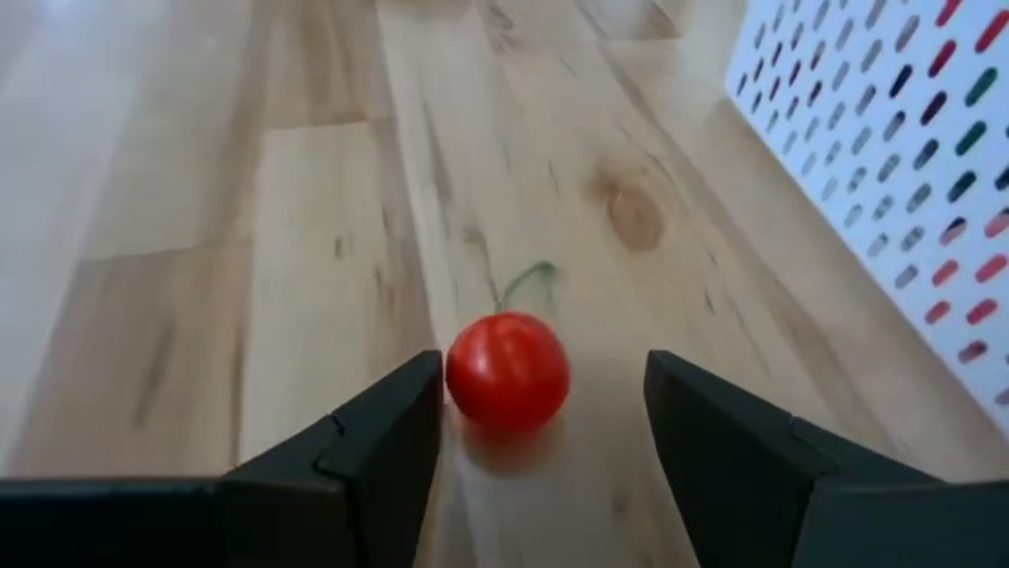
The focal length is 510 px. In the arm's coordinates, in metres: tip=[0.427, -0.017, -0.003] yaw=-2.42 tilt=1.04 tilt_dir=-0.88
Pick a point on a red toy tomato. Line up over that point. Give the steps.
Red toy tomato: pixel (506, 365)
Where the gripper would land: (555, 377)
Gap right in the image ≈ -0.010 m
Gap up in the image ≈ -0.004 m
Image right, in the arm's axes = (cos(yaw), sin(yaw)) = (cos(-2.42), sin(-2.42)) = (-0.751, -0.661)
Image up, in the arm's axes = (-sin(yaw), cos(yaw)) = (0.661, -0.751)
Move = gap right · image right + gap up · image up = -0.010 · (-0.751, -0.661) + (-0.004) · (0.661, -0.751) = (0.005, 0.010) m
Goal = tip + move = (0.427, -0.017) + (0.005, 0.010) = (0.432, -0.007) m
Distance to move = √(0.005² + 0.010²) = 0.011 m
Lined up to begin with (within 0.02 m)? 0.011 < 0.02, so yes
